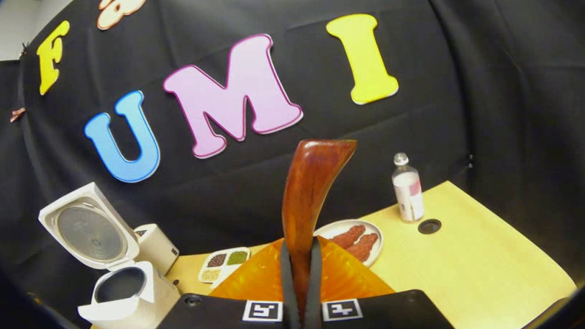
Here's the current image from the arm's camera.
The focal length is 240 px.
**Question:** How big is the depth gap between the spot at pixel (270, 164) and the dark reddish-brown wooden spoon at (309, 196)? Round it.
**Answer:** About 57 centimetres.

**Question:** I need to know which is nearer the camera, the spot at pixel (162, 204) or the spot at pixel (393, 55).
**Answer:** The spot at pixel (393, 55).

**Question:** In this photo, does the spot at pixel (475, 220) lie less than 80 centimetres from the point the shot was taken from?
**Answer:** Yep.

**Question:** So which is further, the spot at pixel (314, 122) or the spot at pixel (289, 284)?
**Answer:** The spot at pixel (314, 122).

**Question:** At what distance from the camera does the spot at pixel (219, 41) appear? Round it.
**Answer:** About 56 centimetres.

